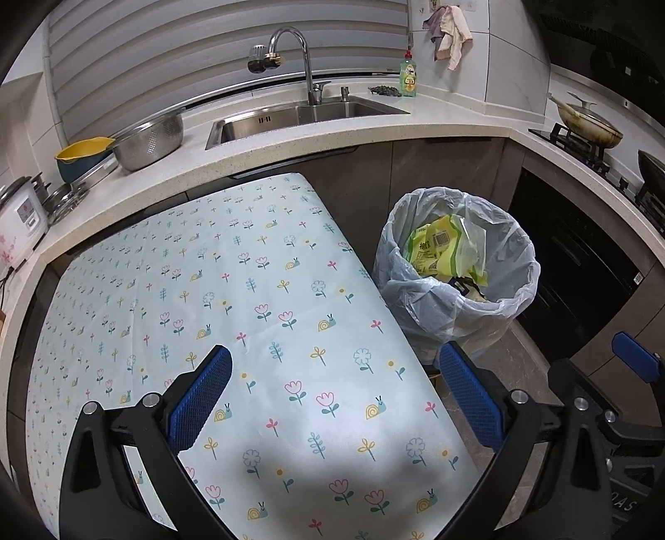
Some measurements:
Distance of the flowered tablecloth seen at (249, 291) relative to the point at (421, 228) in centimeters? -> about 28.9 centimeters
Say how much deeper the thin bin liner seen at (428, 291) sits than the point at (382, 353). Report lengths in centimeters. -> about 5.4 centimeters
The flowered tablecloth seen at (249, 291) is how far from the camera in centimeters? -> about 29.0 centimeters
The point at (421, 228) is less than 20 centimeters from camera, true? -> nope
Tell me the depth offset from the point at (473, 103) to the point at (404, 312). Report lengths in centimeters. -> about -41.6 centimeters
